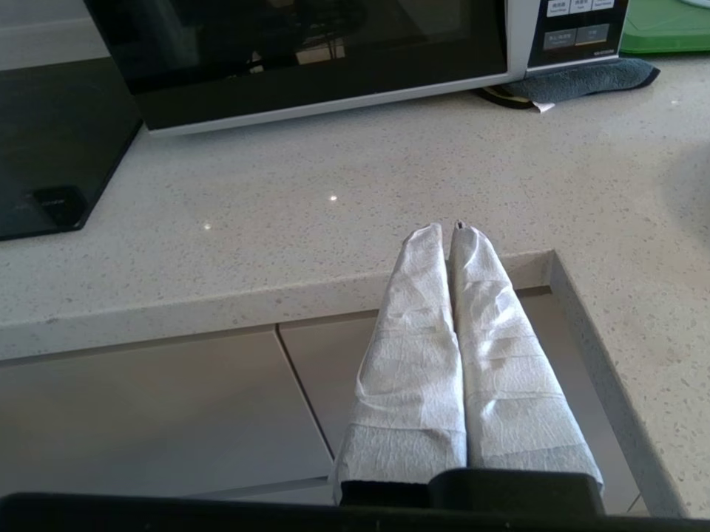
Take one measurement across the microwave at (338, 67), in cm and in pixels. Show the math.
True size ≈ 41.9 cm
Endpoints: (118, 67), (562, 67)
Size in the image = 562 - 118 = 444 px
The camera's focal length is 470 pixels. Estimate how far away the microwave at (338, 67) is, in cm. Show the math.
Depth = focal length * true size / size in the image = 470 * 41.9 / 444 = 44.4 cm
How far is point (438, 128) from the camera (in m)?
0.465
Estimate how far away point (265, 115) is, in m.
0.463
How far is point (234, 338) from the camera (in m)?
0.369
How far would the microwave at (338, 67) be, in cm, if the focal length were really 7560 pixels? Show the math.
Depth = focal length * true size / size in the image = 7560 * 41.9 / 444 = 713.4 cm
